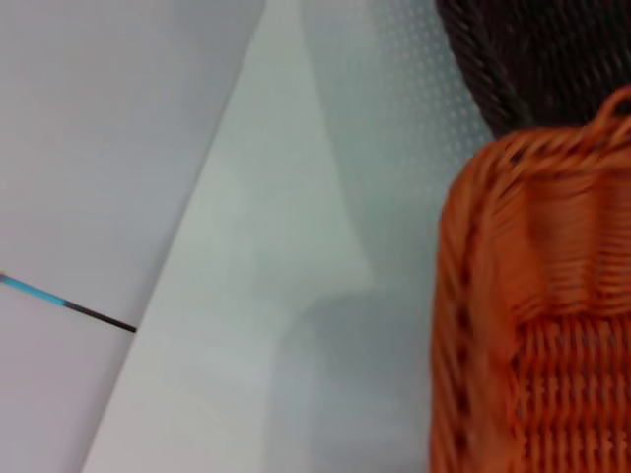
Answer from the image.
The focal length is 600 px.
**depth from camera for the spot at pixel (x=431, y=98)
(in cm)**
36.8 centimeters.

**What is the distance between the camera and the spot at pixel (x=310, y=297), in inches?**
13.7 inches.

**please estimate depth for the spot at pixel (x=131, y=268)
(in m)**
0.386 meters.

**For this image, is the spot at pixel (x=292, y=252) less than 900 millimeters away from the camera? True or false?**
True.

